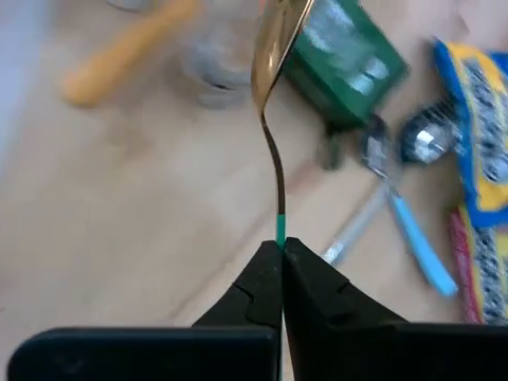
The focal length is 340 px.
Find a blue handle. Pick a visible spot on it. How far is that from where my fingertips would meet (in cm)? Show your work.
Where the fingertips would meet: at (277, 254), depth ≈ 11.0 cm
Blue handle: at (438, 276), depth ≈ 26.5 cm
Forward = object depth − fingertip depth = 26.5 − 11.0 = 15.5 cm
Right of the fingertips ≈ 14.1 cm
Down from the fingertips ≈ 4.5 cm
Total distance = √(forward² + right² + down²) = √(15.5² + 14.1² + 4.5²) = 21.4 cm
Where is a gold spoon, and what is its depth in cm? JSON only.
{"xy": [274, 56], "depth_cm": 11.5}
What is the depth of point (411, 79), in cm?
26.9
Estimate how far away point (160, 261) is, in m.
0.211
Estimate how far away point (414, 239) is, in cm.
26.4
